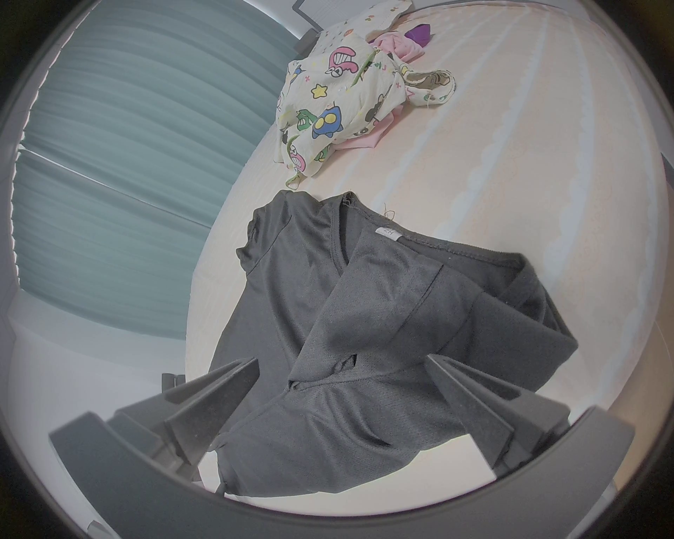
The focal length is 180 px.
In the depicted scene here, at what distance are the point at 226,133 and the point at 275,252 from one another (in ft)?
4.675

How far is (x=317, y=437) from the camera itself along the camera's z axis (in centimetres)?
13.1

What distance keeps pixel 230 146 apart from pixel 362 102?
1.454 metres

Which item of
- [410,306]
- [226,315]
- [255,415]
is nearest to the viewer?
[410,306]

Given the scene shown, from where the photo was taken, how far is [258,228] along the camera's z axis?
0.353 m

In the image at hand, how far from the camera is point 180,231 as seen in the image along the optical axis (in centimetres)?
124.5

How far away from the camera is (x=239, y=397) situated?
0.068 metres

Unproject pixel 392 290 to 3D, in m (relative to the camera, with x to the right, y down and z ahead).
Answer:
(0.042, 0.016, 0.134)

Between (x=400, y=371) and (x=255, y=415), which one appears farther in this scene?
(x=255, y=415)

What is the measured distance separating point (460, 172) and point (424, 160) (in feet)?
0.135

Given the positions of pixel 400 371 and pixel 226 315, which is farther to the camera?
pixel 226 315

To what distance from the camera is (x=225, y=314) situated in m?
0.380

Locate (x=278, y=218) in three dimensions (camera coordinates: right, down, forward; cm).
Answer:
(-9.8, -8.7, 29.3)

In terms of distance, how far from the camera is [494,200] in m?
0.103

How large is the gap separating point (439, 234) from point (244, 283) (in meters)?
0.348

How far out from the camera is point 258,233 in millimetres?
344

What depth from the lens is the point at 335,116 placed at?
0.172 m

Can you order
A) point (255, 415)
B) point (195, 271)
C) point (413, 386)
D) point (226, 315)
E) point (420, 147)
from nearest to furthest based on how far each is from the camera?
point (413, 386) < point (420, 147) < point (255, 415) < point (226, 315) < point (195, 271)

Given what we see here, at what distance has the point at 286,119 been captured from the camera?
216mm

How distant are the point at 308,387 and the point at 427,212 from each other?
19.2 centimetres

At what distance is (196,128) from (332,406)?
5.530 ft

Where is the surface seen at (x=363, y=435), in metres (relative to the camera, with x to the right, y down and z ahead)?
(0.020, 0.123, 0.106)
